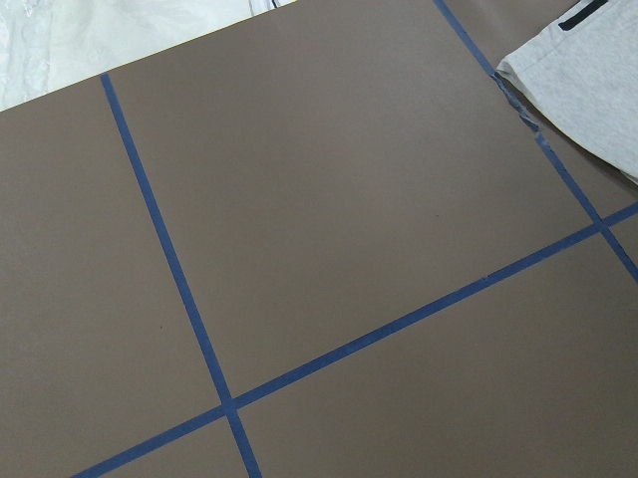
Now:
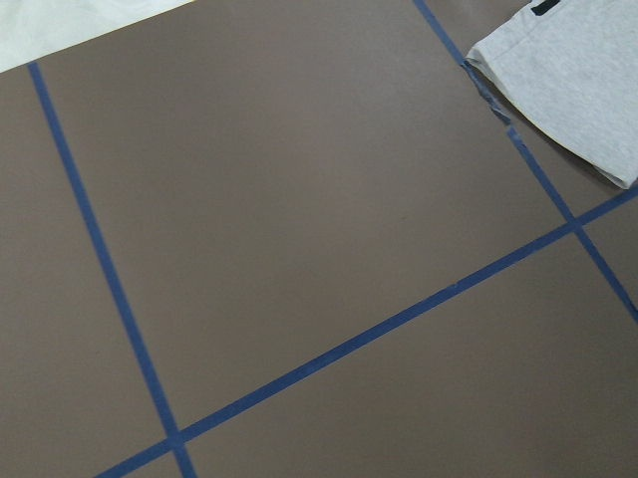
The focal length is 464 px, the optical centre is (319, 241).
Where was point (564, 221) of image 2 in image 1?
[591, 222]
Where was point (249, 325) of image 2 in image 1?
[295, 309]
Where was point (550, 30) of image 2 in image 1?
[577, 44]
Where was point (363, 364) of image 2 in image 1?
[398, 348]
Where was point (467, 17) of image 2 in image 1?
[498, 33]
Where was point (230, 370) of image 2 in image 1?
[277, 349]
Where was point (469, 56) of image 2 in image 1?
[499, 68]
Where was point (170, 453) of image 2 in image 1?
[224, 418]
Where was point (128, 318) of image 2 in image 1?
[186, 299]
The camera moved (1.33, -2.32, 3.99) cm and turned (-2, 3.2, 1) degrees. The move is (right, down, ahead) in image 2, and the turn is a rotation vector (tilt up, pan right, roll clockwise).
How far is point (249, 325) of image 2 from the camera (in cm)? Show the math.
Same point in image 1: (295, 309)
Lens distortion: small
Corrected for the turn = (295, 309) rotated by (2, -3.2, -1) degrees = (270, 293)
Disparity in y = 293 − 325 = -32 px
Pixels from centre = 293 − 241 = 52 px
Depth = (focal length × move down − pixels from centre × move ahead) ÷ disparity = (464 × (-2.32) − 52 × 3.99) ÷ (-32) = (-1076.48 − 207.48) ÷ (-32) = -1283.96 ÷ (-32) = 40.1 cm
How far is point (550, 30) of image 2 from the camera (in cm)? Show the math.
Same point in image 1: (577, 44)
Lens distortion: small
Corrected for the turn = (577, 44) rotated by (2, -3.2, -1) degrees = (544, 26)
Disparity in x = 544 − 550 = -6 px, too small to triangulate
Estimated depth ≈ 50.7 cm
